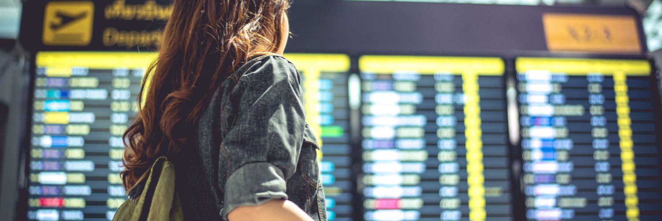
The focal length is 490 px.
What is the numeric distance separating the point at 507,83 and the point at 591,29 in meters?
0.62

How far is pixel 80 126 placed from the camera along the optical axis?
8.29 ft

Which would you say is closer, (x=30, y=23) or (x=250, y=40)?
(x=250, y=40)

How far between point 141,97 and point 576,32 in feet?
8.56

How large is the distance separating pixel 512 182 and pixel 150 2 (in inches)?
86.8

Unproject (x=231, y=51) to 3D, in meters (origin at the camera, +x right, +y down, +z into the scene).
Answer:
(-0.19, -0.11, 0.92)

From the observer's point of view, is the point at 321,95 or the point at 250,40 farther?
the point at 321,95

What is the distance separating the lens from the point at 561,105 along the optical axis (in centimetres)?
281

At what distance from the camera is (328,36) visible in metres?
2.71

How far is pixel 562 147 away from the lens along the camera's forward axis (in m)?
2.77

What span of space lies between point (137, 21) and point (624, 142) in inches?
111

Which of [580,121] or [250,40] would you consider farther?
[580,121]

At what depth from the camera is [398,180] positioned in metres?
2.64

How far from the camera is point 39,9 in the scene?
2533 mm

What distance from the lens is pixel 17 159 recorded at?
247 centimetres

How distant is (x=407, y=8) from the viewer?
9.20 ft

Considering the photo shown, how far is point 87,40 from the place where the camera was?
256 centimetres

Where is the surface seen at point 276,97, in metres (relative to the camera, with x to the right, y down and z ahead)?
(-0.09, -0.02, 0.82)

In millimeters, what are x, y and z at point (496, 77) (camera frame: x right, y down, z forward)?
(944, -190, 2797)

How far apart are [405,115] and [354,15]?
2.06ft

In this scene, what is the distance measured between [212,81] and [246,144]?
0.18m
